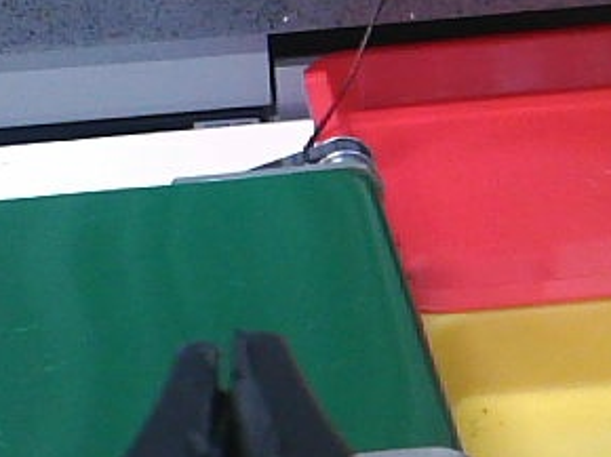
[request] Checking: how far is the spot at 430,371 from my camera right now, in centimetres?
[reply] 29.8 centimetres.
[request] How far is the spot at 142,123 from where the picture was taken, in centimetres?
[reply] 60.7 centimetres.
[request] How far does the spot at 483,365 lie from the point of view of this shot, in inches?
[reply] 15.2 inches.
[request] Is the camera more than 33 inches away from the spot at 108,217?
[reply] No.
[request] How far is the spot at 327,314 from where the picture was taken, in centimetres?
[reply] 32.1 centimetres.
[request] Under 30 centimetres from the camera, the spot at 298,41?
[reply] No.
